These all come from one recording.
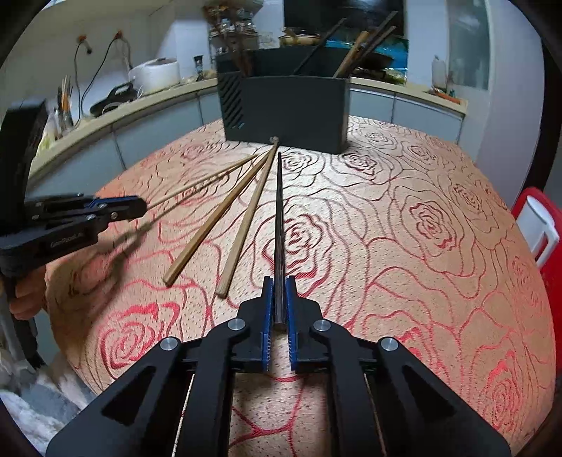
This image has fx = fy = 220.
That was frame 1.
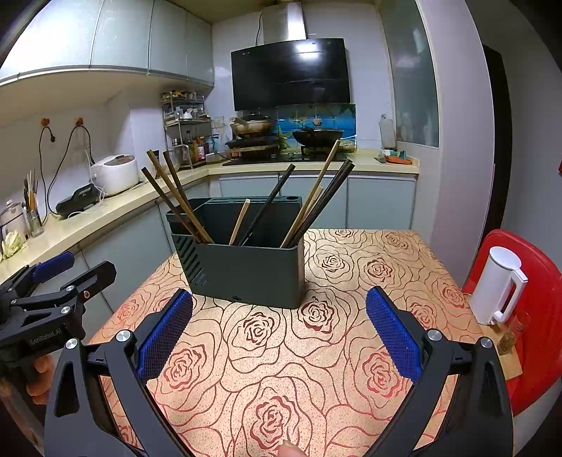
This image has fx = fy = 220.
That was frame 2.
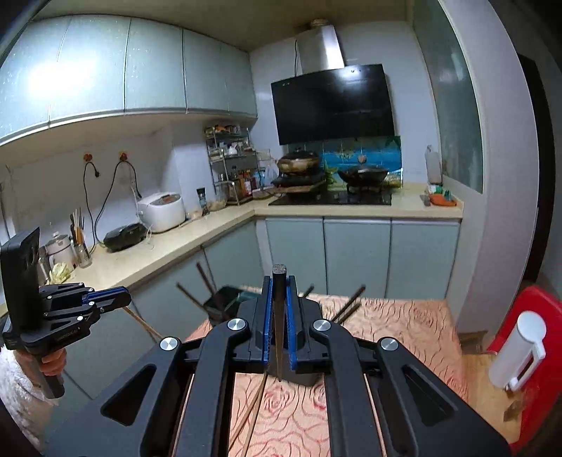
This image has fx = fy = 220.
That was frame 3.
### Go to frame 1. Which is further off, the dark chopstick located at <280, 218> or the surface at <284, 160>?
Probably the surface at <284, 160>.

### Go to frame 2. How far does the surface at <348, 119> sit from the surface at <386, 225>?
roughly 844mm

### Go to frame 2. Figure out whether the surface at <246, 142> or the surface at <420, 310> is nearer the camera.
It looks like the surface at <420, 310> is nearer.

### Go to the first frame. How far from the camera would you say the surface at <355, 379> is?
Roughly 47mm from the viewpoint.

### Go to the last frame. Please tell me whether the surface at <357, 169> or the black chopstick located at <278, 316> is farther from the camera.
The surface at <357, 169> is further.

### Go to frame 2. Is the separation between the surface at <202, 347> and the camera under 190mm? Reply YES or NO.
NO

